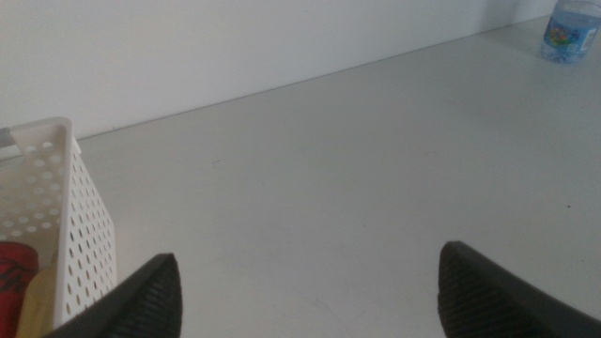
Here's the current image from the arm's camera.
Relative to the red can at 14,273, does the gripper go toward or away from it when sliding slightly right in the camera's view?
1) away from
2) toward
1) away from
If you ran np.fliplr on the photo, which side would the red can at 14,273 appear on, left or right?
1) right
2) left
1) right
For the longest reach from an image edge to the pale-yellow bottle at 38,308, should the arm enter from the left or right edge?
1) left
2) right
2) right
